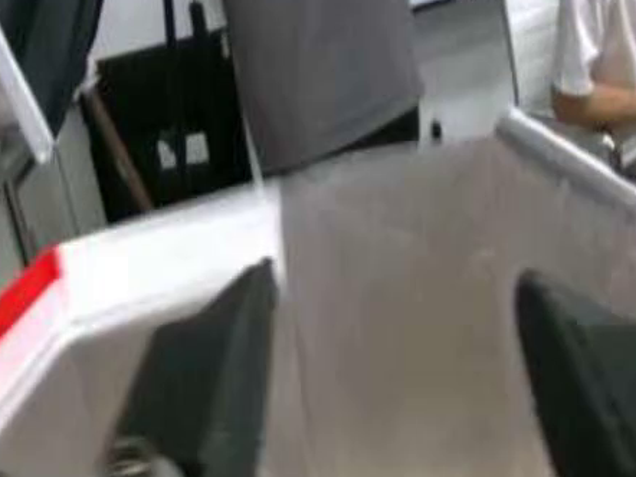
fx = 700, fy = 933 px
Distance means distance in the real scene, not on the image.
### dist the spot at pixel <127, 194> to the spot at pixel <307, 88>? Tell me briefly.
It comes to 1.61 m.

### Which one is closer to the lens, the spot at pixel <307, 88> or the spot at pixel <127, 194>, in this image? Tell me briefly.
The spot at pixel <307, 88> is closest.

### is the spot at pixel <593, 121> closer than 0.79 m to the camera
nope

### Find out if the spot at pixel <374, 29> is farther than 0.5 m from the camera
yep

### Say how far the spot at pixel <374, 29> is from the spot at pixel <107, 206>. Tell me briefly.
1.68 m or so.

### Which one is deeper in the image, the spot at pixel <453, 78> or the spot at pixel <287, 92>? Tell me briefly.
Farther: the spot at pixel <453, 78>

